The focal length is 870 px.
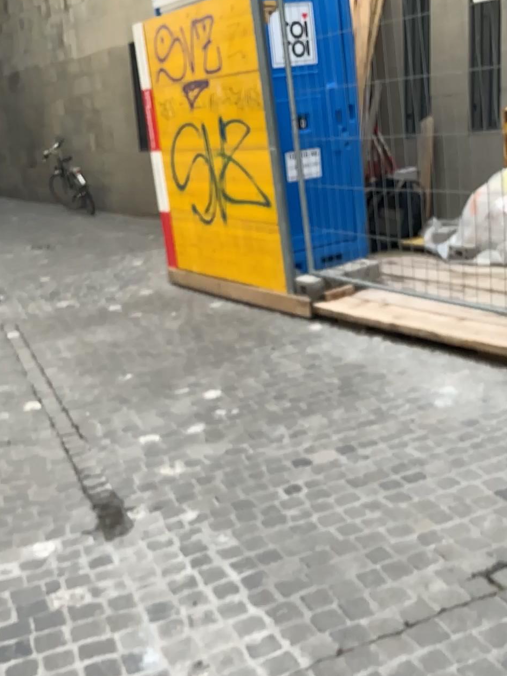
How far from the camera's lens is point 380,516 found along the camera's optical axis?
3.09 m

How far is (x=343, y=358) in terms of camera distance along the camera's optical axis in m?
4.89

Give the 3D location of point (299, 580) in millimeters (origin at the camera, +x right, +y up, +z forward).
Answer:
(148, -783, 2758)

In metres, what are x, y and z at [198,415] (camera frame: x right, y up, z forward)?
(-0.27, -0.39, 4.34)

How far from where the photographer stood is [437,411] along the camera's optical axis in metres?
3.98

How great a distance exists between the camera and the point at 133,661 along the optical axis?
2442mm

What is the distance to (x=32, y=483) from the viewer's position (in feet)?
12.4

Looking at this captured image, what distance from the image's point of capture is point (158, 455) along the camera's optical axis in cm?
392

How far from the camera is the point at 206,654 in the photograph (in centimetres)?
244

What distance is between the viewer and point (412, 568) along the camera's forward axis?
2.73 metres

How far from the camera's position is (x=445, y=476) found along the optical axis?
131 inches

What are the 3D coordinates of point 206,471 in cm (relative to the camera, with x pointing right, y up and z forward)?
(-20, -57, 368)
